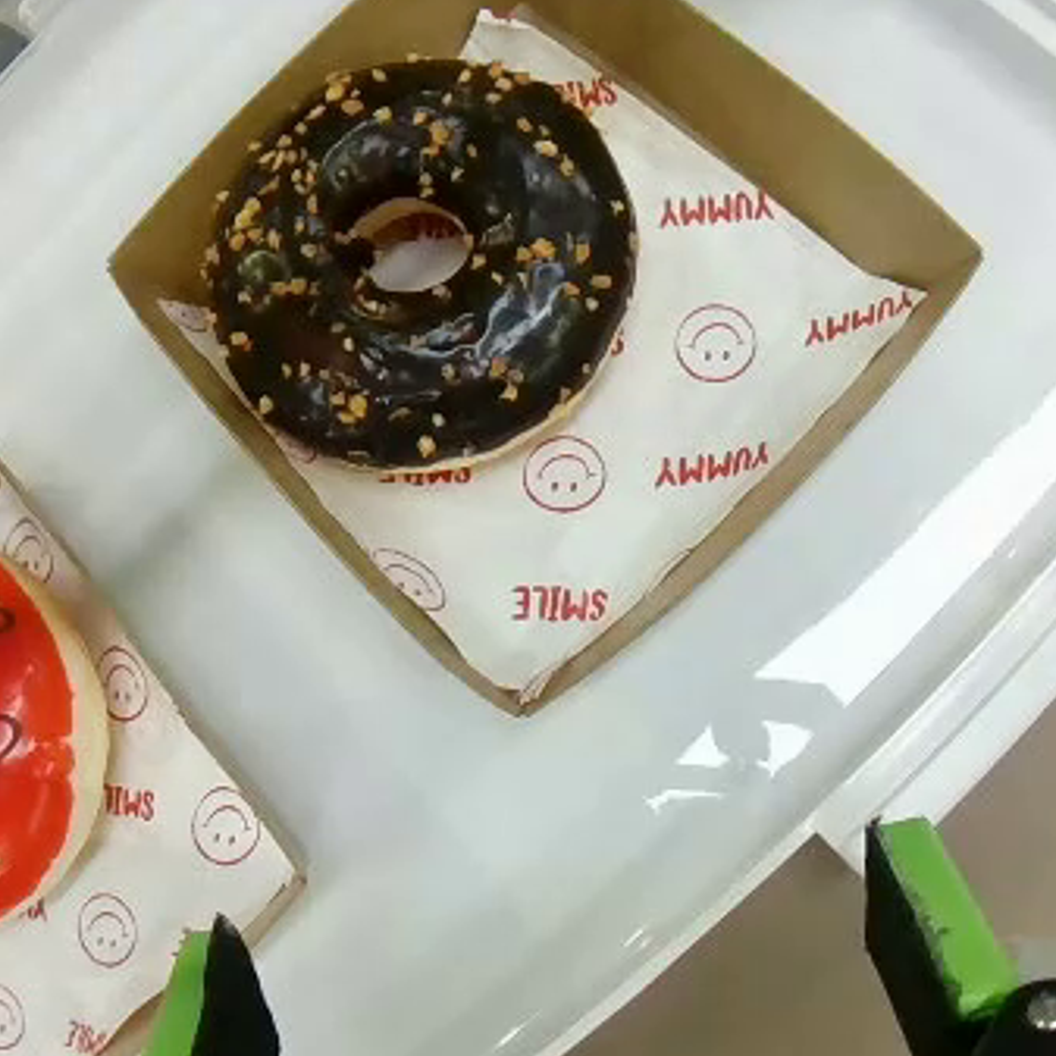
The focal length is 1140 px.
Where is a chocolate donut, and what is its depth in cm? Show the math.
Position in the image: (374, 374)
Edge pixels: (212, 297), (635, 226)
Apparent size = sqrt((635 - 212)**2 + (297 - 226)**2) = 429 px
True size ~ 9.0 cm
Depth = focal length * true size / apparent size = 1140 * 9.0 / 429 = 23.9 cm
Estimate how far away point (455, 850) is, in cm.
23.8
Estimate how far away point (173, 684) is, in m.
0.26
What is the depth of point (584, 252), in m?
0.22
